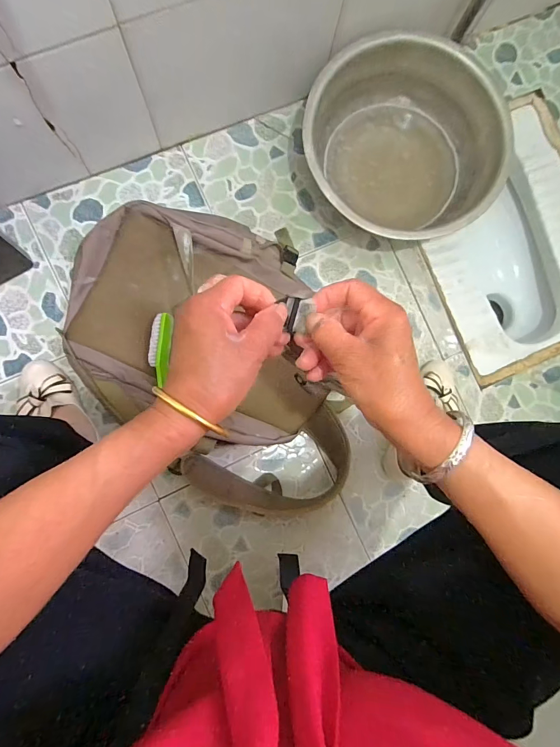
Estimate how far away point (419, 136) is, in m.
0.612
